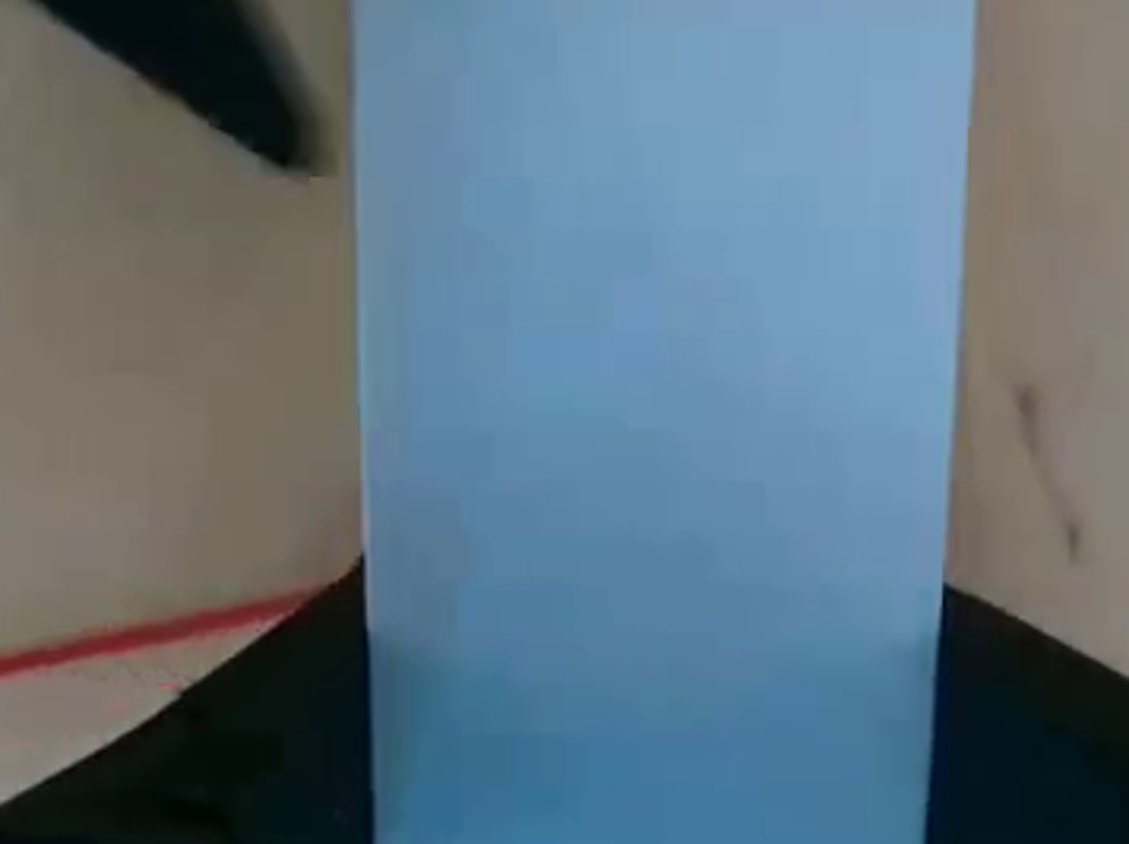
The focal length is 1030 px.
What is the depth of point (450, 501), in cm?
8.1
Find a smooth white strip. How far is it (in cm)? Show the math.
Position in the image: (653, 349)
Endpoints: (365, 442), (950, 442)
Apparent size = 950 - 365 = 585 px
Real size ~ 4.6 cm
Depth = focal length * real size / apparent size = 1030 * 4.6 / 585 = 8.1 cm
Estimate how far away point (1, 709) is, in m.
0.124
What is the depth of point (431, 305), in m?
0.079
